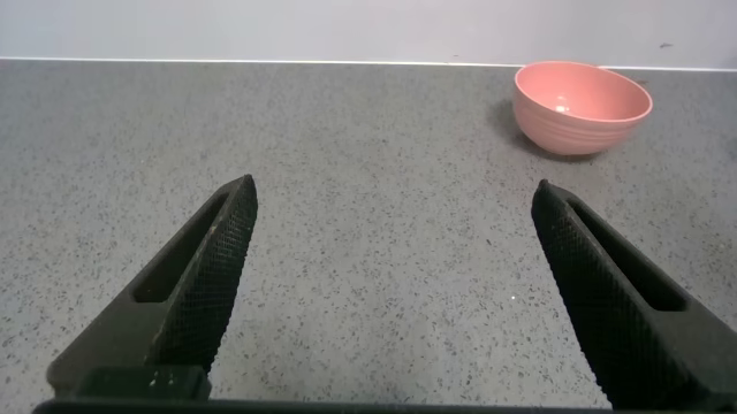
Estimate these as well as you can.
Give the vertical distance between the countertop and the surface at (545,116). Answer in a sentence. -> It's 6.0 cm up.
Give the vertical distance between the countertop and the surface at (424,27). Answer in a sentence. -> It's 5.5 cm up.
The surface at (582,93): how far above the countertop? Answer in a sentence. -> It's 4.2 cm up.
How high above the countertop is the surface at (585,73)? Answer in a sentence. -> Its height is 6.3 cm.
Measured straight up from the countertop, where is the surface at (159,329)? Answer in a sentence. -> Its height is 20.1 cm.
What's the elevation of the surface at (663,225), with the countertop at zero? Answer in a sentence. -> Its height is 0.0 cm.
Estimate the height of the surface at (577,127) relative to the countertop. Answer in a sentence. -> Its height is 5.5 cm.
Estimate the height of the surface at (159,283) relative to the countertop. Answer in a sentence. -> Its height is 19.7 cm.
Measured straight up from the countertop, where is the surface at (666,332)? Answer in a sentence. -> It's 20.1 cm up.
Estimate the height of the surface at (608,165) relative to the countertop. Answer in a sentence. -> It's 0.0 cm up.
